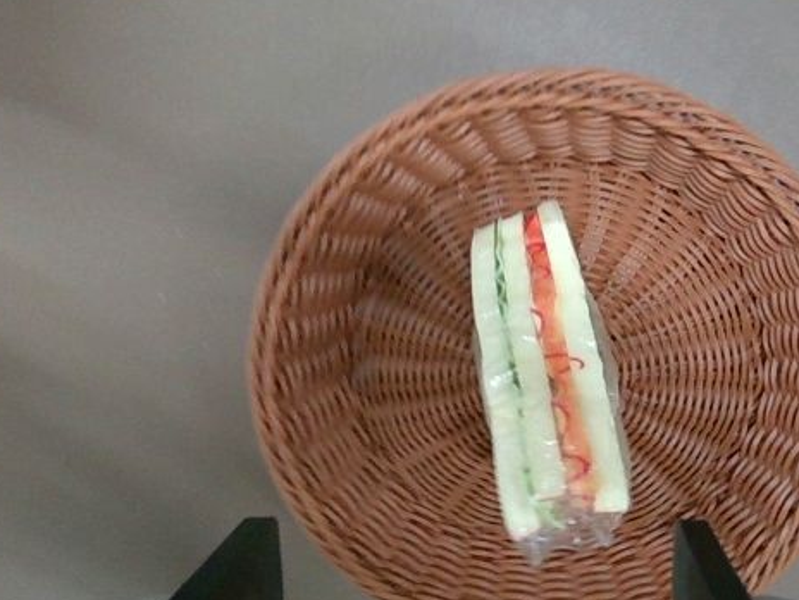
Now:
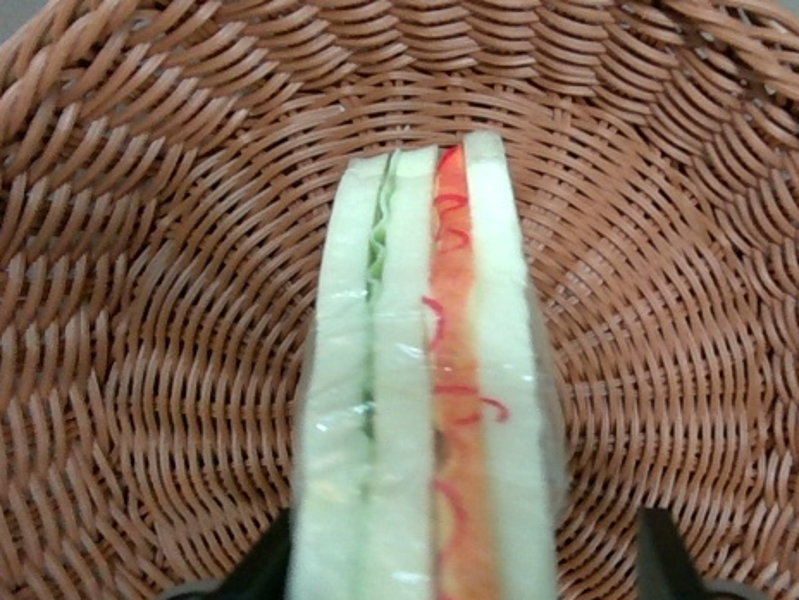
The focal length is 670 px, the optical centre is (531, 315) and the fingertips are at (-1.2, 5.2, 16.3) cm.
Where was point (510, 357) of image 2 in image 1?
[582, 334]
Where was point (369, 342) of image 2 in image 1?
[507, 338]
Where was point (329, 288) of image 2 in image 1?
[480, 311]
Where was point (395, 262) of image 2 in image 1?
[512, 291]
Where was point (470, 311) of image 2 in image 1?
[557, 313]
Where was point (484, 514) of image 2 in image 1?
[578, 413]
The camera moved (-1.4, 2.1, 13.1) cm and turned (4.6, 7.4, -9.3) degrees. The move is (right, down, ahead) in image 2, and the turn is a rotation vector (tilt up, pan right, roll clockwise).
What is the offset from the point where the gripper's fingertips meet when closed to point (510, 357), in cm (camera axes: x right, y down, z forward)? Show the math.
Match in image 1: (582, 334)
Lens distortion: small
Corrected for the turn = (582, 334) rotated by (-4.6, -7.4, 9.3) degrees = (488, 389)
Shift in y = 389 - 357 = 32 px
Pixels from centre = 389 - 315 = 74 px
Depth = (focal length × move down - pixels from centre × move ahead) / shift = (670 × 2.1 - 74 × 13.1) / 32 = (1407 - 969.4) / 32 = 437.6 / 32 = 13.7 cm
Right of the camera = (x - centre x) × depth / focal length = (510 - 531) × 13.7 / 670 = -0.4 cm
Down from the camera = (y - centre y) × depth / focal length = (357 - 315) × 13.7 / 670 = 0.9 cm
Offset = (right, down, depth) - fingertips = (-0.4, 0.9, 13.7) - (-1.2, 5.2, 16.3) = (0.8, -4.3, -2.6) cm
If I closed now, would that point be between the fingertips? no
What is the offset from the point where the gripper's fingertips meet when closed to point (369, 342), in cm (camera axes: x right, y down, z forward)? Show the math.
Match in image 1: (507, 338)
Lens distortion: small
Corrected for the turn = (507, 338) rotated by (-4.6, -7.4, 9.3) degrees = (411, 381)
Shift in x = 411 - 369 = 42 px
Pixels from centre = 411 - 531 = -120 px
Depth = (focal length × move right - pixels from centre × move ahead) / shift = (670 × (-1.4) - (-120) × 13.1) / 42 = (-938 - (-1572)) / 42 = 634 / 42 = 15.1 cm
Right of the camera = (x - centre x) × depth / focal length = (369 - 531) × 15.1 / 670 = -3.7 cm
Down from the camera = (y - centre y) × depth / focal length = (342 - 315) × 15.1 / 670 = 0.6 cm
Offset = (right, down, depth) - fingertips = (-3.7, 0.6, 15.1) - (-1.2, 5.2, 16.3) = (-2.5, -4.6, -1.2) cm
If I closed now, would that point be between the fingertips? no
